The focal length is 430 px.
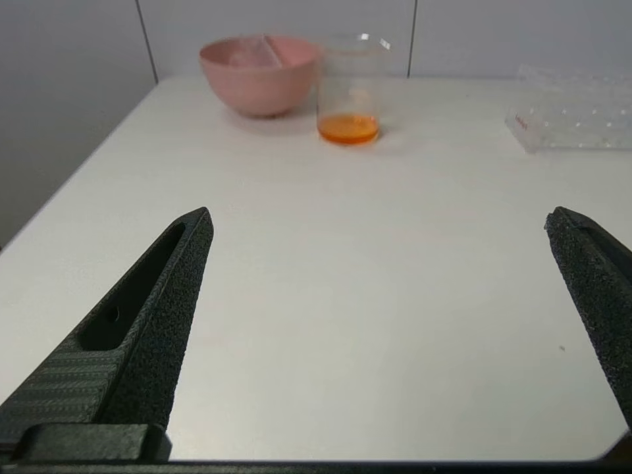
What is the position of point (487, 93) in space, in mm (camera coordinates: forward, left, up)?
(586, -245, 204)

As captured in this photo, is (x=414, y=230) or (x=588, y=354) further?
(x=414, y=230)

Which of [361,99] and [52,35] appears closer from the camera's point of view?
[361,99]

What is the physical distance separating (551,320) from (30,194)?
0.934 m

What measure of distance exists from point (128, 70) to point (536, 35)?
63.9 centimetres

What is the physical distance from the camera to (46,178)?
836 mm

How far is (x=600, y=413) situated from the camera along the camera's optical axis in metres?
0.233

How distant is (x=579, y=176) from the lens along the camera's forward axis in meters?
0.424

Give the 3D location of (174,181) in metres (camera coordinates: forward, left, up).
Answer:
(0.438, 0.141, 0.056)

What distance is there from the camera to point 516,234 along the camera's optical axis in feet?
1.173

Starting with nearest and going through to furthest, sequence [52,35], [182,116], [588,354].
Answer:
[588,354]
[182,116]
[52,35]

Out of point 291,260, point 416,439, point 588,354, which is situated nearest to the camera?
point 416,439

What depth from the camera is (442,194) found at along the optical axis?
16.01 inches

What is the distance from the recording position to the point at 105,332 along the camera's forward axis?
3.27 inches

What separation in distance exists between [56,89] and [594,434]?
0.832 metres

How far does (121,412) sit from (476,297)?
276 mm

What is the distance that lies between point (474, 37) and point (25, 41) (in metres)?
0.680

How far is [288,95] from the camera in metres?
0.516

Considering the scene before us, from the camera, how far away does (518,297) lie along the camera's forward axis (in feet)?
0.995

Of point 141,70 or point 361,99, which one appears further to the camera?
point 141,70

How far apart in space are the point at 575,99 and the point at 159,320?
25.80 inches

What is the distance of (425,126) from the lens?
51.5 cm

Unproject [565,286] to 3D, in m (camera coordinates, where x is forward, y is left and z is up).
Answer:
(0.308, -0.189, -0.038)
